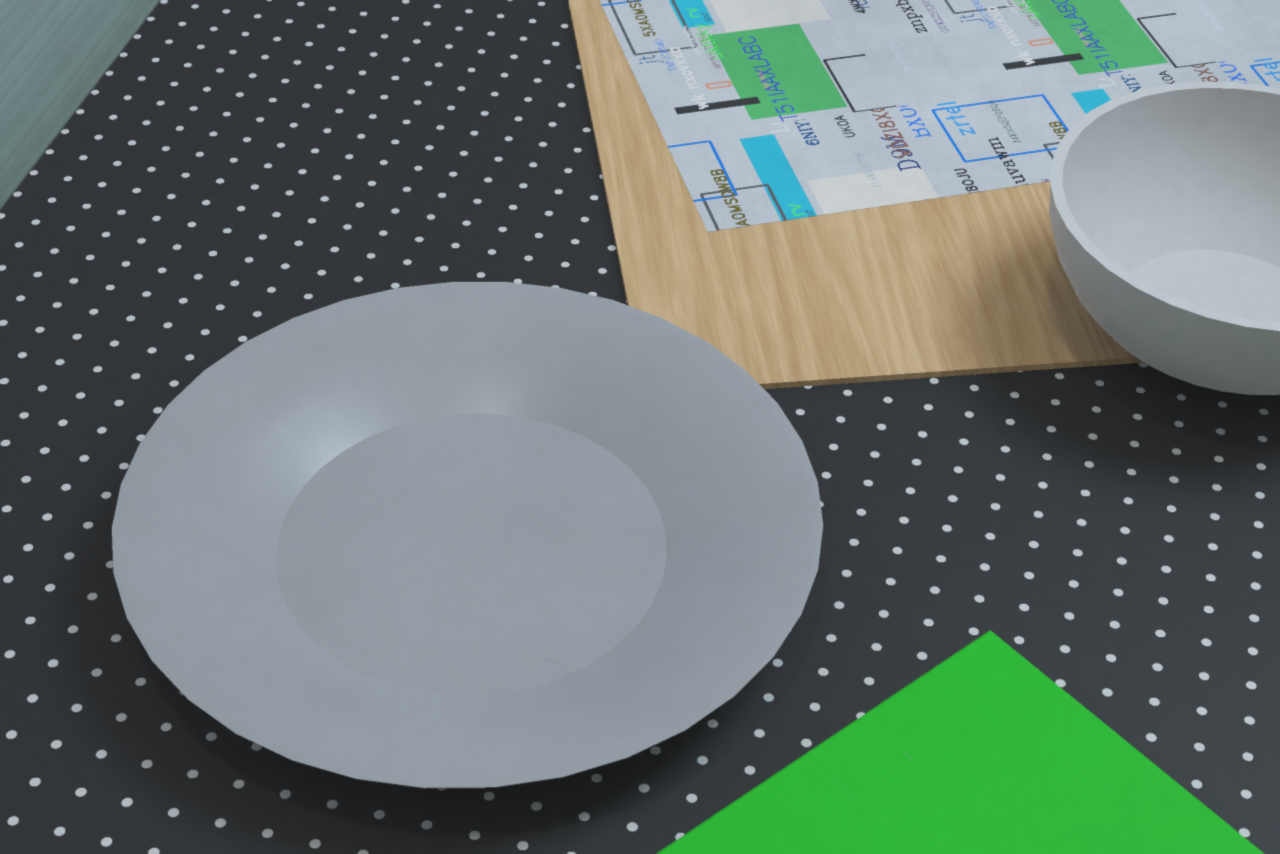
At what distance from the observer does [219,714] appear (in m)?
0.44

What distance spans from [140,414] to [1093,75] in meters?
0.30

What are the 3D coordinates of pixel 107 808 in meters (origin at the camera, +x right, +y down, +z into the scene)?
(-0.111, 0.079, 0.448)

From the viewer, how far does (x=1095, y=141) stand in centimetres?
56.7

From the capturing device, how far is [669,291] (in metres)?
0.57

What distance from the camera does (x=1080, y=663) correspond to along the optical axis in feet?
1.59

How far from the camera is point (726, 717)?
0.47 m

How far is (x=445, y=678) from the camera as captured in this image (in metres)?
0.47

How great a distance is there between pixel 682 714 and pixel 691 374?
0.11 meters

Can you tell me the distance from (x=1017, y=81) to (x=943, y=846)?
29.9cm

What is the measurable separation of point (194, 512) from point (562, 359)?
100 millimetres

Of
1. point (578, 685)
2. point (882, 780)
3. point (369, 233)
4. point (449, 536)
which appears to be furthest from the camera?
point (369, 233)

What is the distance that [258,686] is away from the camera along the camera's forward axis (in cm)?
45.3

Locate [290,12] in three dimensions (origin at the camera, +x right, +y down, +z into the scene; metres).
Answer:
(-0.109, -0.129, 0.671)

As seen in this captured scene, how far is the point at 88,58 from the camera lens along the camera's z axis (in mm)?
1005

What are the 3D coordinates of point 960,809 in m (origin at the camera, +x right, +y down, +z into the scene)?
(0.064, 0.076, 0.428)

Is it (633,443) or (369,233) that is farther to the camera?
(369,233)

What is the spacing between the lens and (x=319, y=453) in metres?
0.52

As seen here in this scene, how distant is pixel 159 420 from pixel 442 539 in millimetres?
73

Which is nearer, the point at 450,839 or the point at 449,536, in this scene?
the point at 450,839

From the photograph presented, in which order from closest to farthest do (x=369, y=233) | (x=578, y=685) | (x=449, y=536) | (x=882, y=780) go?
(x=882, y=780) → (x=578, y=685) → (x=449, y=536) → (x=369, y=233)

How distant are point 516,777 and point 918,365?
177 mm
